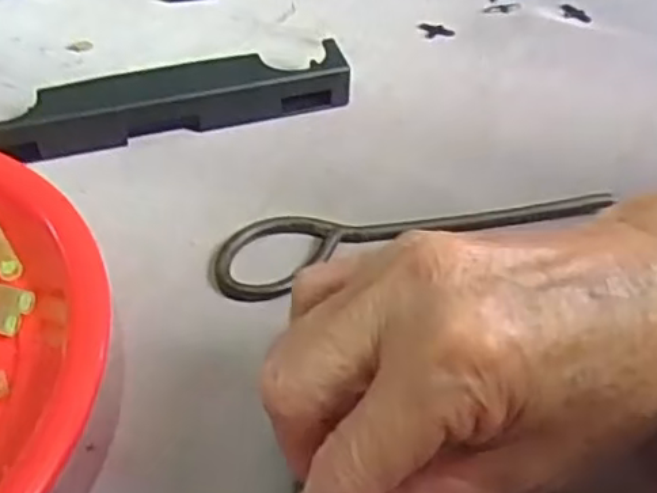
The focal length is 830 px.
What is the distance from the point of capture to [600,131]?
0.42 metres

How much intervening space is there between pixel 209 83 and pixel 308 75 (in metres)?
0.05

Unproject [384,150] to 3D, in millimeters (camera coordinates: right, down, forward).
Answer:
(28, -48, 413)

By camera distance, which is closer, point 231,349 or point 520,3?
point 231,349

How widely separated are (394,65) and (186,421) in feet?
0.84

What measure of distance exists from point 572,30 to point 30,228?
12.71 inches

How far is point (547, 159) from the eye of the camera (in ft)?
1.33

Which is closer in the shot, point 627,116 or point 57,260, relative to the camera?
point 57,260

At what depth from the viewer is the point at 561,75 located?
1.466 ft

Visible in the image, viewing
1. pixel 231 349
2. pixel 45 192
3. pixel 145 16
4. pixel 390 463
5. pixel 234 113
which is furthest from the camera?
pixel 145 16

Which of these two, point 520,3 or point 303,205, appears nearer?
point 303,205

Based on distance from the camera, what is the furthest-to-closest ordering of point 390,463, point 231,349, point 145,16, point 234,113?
1. point 145,16
2. point 234,113
3. point 231,349
4. point 390,463

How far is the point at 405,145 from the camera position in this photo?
0.42m

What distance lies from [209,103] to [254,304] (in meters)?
0.12

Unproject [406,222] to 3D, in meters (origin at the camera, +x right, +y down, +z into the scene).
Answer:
(0.034, -0.011, 0.366)

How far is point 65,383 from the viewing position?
11.93 inches

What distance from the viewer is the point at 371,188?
38.5cm

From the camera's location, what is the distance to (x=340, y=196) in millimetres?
380

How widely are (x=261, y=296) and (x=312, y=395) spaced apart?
0.435 feet

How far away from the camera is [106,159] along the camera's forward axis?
1.311ft

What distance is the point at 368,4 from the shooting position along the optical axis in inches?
20.28

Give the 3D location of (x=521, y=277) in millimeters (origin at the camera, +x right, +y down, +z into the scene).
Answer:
(47, 8, 202)

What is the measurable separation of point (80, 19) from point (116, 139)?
4.98 inches
